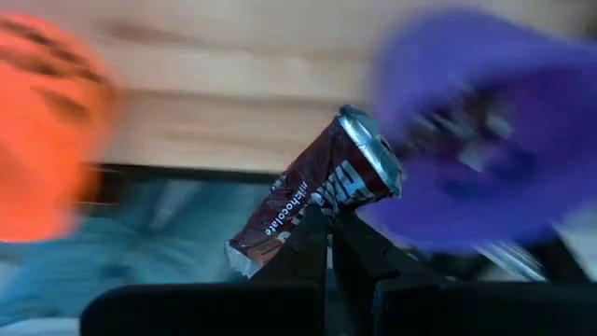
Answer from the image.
<question>Depth of the purple basket seen at (485, 122) from the viewer, in m? Round it.</question>
<answer>about 0.24 m</answer>
<question>Check whether the spot at pixel (380, 63) lies at a greater depth than the spot at pixel (213, 165). Answer yes or no.</question>
<answer>no</answer>
<question>Is the spot at pixel (483, 13) nearer the camera than the brown-wrapped candy seen at (322, 188) is? Answer yes or no.</question>
<answer>no</answer>
<question>Pick the nearer of the spot at pixel (109, 75) and the spot at pixel (67, 202).</question>
<answer>the spot at pixel (67, 202)</answer>
